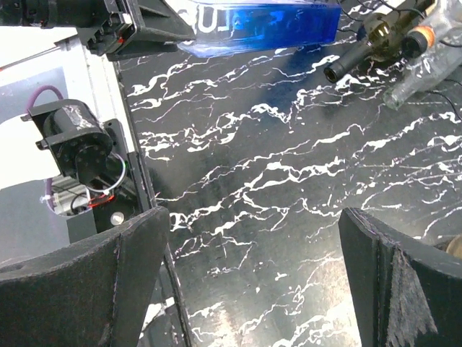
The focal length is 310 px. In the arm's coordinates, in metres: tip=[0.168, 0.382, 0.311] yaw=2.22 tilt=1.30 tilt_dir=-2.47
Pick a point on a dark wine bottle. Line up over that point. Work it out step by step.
Dark wine bottle: at (384, 28)
Spot straight below the gripper: (282, 280)
Error right in the picture ~ 0.168 m
Error up in the picture ~ 0.349 m
Picture right, in the arm's axes = (cos(yaw), sin(yaw)) = (cos(2.22), sin(2.22)) = (-0.605, 0.797)
Picture up, in the arm's axes = (-sin(yaw), cos(yaw)) = (-0.797, -0.605)
Move = error right * picture right + error up * picture up = 0.168 * (-0.605, 0.797) + 0.349 * (-0.797, -0.605) = (-0.380, -0.077) m
New position = tip + move = (0.168, 0.382) + (-0.380, -0.077) = (-0.212, 0.305) m
Length of the move = sqrt((-0.380)**2 + (-0.077)**2) = 0.388 m
Lined up already (within 0.02 m)? 0.388 >= 0.02, so no
